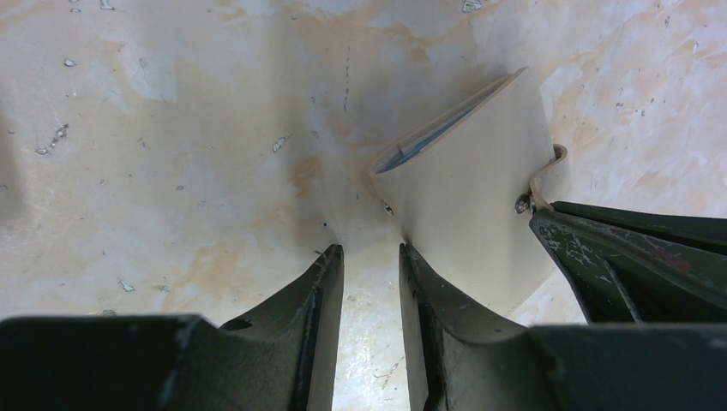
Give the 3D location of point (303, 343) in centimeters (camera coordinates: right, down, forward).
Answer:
(-1.1, 2.4, 6.4)

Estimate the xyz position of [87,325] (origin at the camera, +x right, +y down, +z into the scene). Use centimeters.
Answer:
(-2.5, 1.1, 3.3)

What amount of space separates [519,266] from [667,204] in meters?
0.137

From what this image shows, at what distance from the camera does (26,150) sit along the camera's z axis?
10.2 cm

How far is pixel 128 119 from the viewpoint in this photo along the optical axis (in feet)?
0.355

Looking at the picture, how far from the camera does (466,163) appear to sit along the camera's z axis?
139mm

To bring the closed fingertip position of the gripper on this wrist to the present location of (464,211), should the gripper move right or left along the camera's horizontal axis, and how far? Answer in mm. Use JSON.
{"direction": "right", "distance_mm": 37}

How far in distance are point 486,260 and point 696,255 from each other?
7.3 centimetres

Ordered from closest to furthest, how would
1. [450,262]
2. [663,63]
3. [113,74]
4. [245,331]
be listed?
1. [245,331]
2. [113,74]
3. [450,262]
4. [663,63]

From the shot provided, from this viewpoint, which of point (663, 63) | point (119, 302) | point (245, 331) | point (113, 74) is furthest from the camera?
point (663, 63)

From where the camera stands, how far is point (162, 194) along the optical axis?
0.120 meters

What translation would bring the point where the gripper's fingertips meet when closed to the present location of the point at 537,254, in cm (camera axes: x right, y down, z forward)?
(7.9, 0.4, 2.5)

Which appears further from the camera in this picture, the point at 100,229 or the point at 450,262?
the point at 450,262

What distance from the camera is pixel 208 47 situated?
0.358ft

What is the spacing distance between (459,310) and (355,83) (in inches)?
3.35

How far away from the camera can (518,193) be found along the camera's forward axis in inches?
6.10

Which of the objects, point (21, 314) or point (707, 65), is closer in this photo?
point (21, 314)

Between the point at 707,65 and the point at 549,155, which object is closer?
the point at 549,155

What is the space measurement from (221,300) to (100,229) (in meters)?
0.048

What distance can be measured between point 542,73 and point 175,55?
0.141m

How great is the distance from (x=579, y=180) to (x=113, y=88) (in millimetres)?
204

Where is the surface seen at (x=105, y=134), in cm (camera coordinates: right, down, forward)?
(-7.8, -2.1, 10.8)

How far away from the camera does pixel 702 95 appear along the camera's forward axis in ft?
0.669

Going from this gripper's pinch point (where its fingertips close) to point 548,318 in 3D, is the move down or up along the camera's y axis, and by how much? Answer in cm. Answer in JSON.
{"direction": "down", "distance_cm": 5.2}

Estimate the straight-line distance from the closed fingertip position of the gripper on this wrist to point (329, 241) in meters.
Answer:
0.017

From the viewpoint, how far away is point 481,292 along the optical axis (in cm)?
16.9

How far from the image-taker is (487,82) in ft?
0.490
